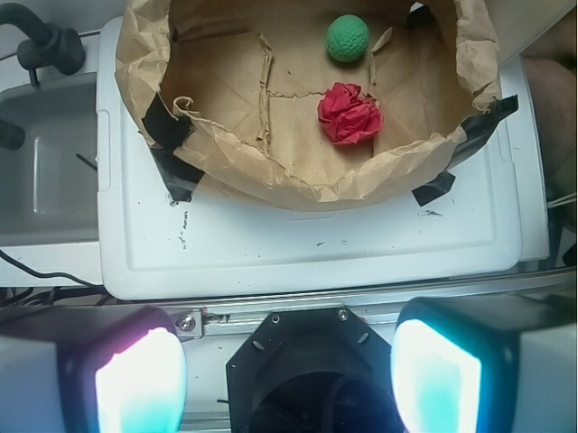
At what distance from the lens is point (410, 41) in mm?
290

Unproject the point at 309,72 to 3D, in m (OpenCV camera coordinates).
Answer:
(0.035, -0.148, 0.293)

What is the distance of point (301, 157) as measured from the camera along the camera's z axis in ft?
0.949

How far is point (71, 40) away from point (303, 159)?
28.7 cm

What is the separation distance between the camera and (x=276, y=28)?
29.4cm

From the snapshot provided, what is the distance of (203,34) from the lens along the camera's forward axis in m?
0.294

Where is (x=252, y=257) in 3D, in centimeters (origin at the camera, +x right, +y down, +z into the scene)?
(-2.1, 3.5, 28.6)

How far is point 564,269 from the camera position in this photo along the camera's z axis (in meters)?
0.279

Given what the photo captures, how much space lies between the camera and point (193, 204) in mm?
291

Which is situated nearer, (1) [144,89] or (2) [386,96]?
(1) [144,89]

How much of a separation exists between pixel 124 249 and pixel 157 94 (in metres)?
0.179

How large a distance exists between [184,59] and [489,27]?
0.867 ft

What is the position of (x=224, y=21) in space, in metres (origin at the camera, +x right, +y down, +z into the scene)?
(-0.050, -0.200, 0.288)

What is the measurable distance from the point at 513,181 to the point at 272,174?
0.271m

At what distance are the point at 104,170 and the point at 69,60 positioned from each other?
138 millimetres

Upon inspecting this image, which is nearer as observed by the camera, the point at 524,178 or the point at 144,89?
the point at 144,89

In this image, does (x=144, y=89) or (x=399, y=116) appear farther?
(x=399, y=116)

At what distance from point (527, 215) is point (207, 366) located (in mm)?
356

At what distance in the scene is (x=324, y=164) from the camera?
0.288 metres

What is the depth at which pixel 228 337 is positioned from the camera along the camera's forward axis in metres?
0.289

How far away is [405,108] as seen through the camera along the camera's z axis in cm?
29.0
